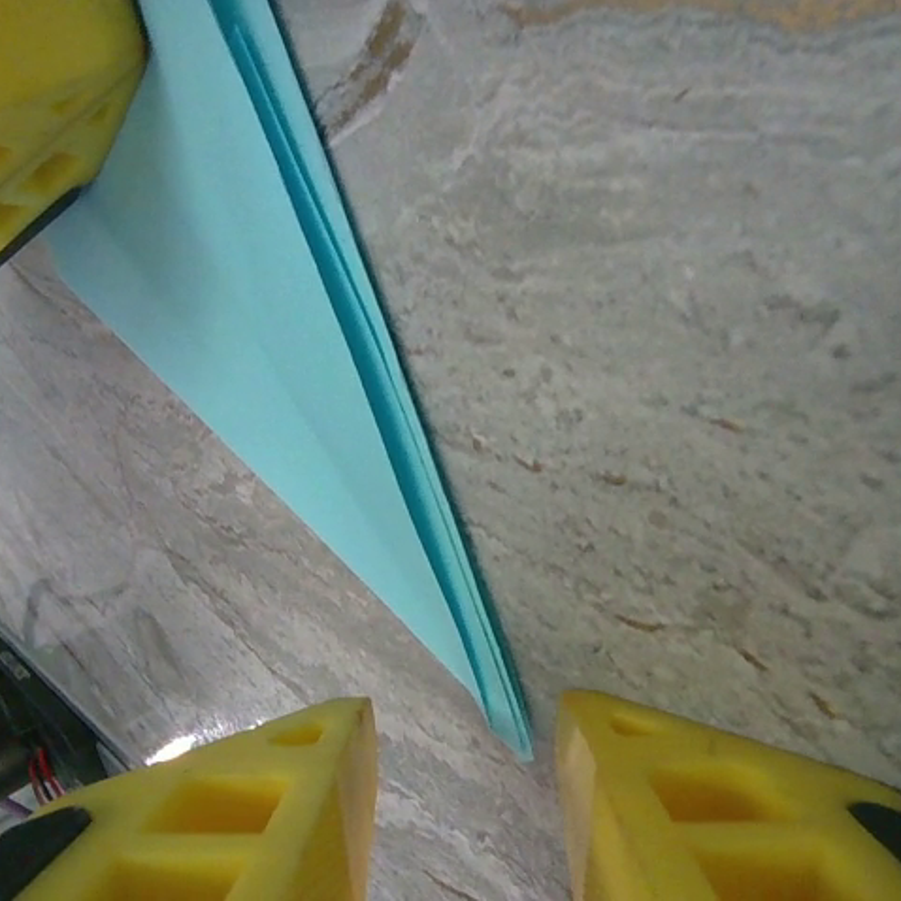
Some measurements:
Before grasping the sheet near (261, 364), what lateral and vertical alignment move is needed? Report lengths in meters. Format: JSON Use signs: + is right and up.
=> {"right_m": -0.032, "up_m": 0.035}
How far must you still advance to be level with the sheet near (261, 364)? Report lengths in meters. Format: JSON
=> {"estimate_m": 0.040}
